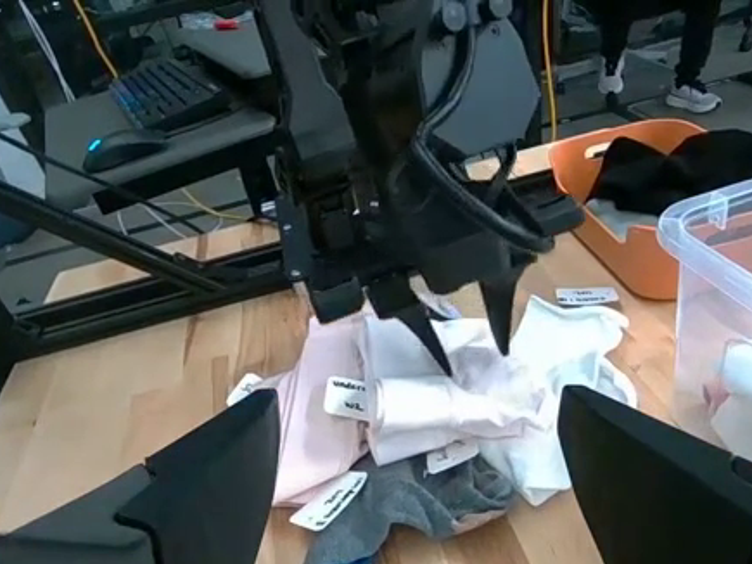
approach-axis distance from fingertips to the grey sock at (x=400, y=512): 17 cm.
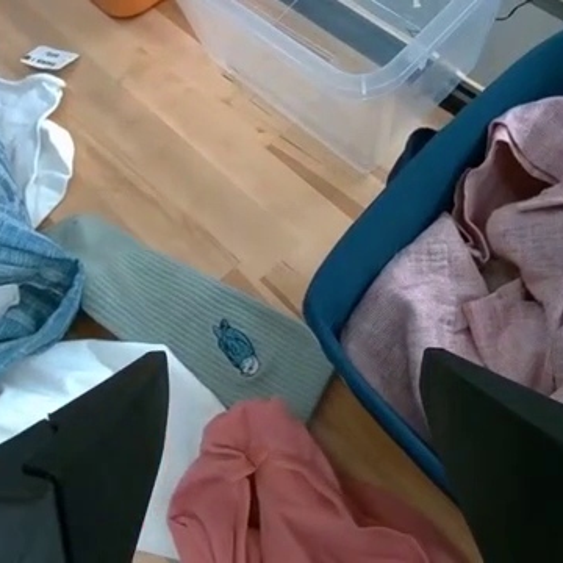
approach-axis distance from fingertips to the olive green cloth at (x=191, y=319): 25 cm.
